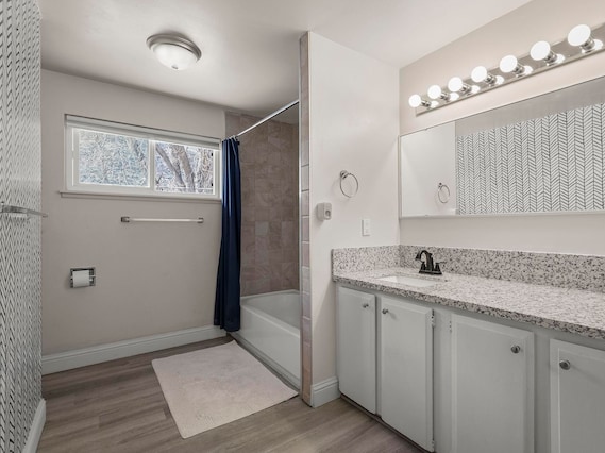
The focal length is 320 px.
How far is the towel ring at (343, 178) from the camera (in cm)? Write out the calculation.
Endpoints: (347, 170), (347, 197)
True size ≈ 18.3 cm
Apparent size = 197 - 170 = 27 px
Depth = focal length × true size / apparent size = 320 × 18.3 / 27 = 216.9 cm
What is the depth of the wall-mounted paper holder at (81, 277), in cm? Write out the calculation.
Endpoints: (69, 277), (95, 277)
True size ≈ 20.8 cm
Apparent size = 95 - 69 = 26 px
Depth = focal length × true size / apparent size = 320 × 20.8 / 26 = 256.0 cm
